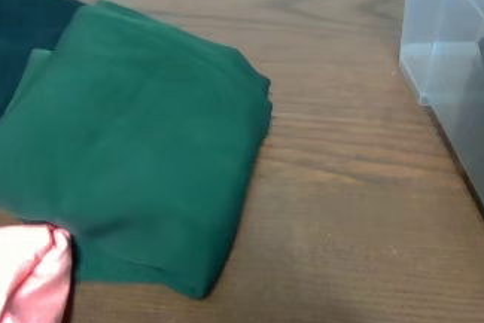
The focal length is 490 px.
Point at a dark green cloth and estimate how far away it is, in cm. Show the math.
Location: (116, 154)
Edge pixels: (9, 108), (243, 196)
Apparent size = √((243 - 9)² + (196 - 108)²) = 250 px
Actual size ≈ 12.4 cm
Depth = focal length × actual size / apparent size = 490 × 12.4 / 250 = 24.3 cm
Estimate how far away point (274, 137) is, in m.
0.341
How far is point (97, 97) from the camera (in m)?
0.245
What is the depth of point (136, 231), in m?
0.241
